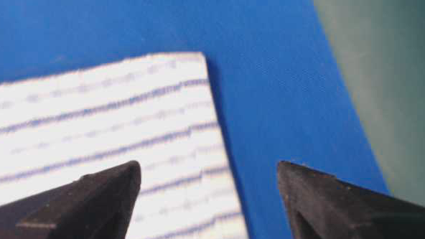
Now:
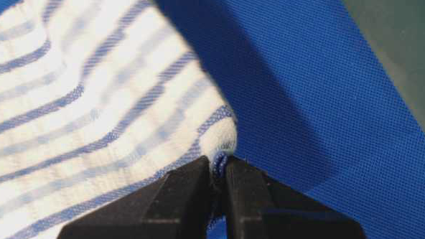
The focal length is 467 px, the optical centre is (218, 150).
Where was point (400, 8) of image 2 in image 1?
[402, 121]
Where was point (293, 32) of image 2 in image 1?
[314, 127]
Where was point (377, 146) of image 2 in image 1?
hidden
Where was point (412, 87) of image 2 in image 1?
[402, 189]
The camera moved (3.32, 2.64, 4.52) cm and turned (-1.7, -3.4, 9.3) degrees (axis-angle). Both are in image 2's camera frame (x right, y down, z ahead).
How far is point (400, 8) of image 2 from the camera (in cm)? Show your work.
Same point in image 1: (402, 121)
Lens distortion: small
Corrected for the turn = (402, 121) rotated by (1.7, 3.4, -9.3) degrees = (427, 74)
Disparity in y = 74 - 8 = 66 px
Pixels from centre = 74 - 150 = -76 px
Depth = (focal length * move down - pixels from centre * move ahead) / disparity = (467 * 2.64 - (-76) * 4.52) / 66 = (1232.88 - (-343.52)) / 66 = 1576.4 / 66 = 23.9 cm
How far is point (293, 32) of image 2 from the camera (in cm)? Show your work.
Same point in image 1: (314, 127)
Lens distortion: small
Corrected for the turn = (314, 127) rotated by (1.7, 3.4, -9.3) degrees = (337, 95)
Disparity in y = 95 - 32 = 63 px
Pixels from centre = 95 - 150 = -55 px
Depth = (focal length * move down - pixels from centre * move ahead) / disparity = (467 * 2.64 - (-55) * 4.52) / 63 = (1232.88 - (-248.6)) / 63 = 1481.48 / 63 = 23.5 cm
